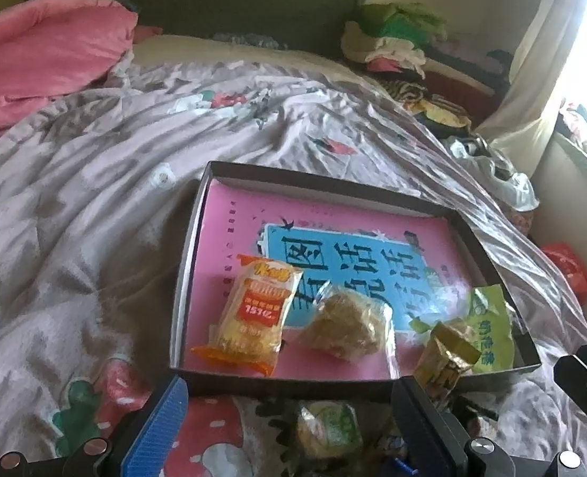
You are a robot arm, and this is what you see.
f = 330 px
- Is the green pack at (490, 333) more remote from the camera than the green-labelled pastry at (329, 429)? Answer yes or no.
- yes
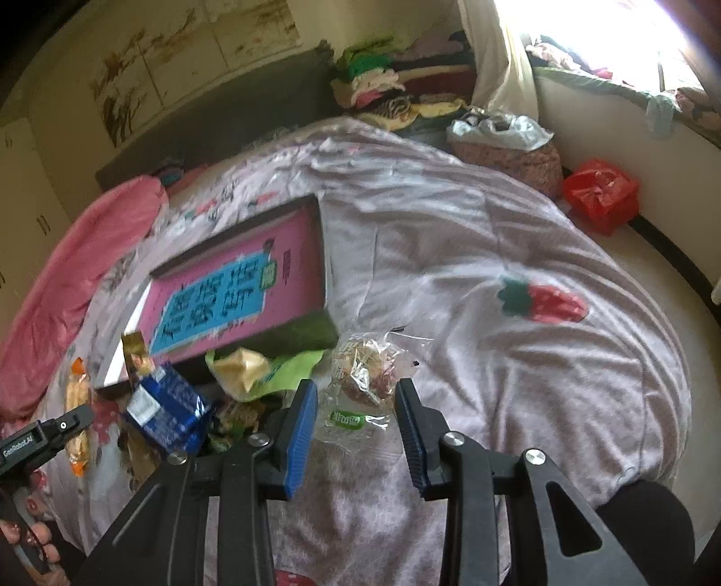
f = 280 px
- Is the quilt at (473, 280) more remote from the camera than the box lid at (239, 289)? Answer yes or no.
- no
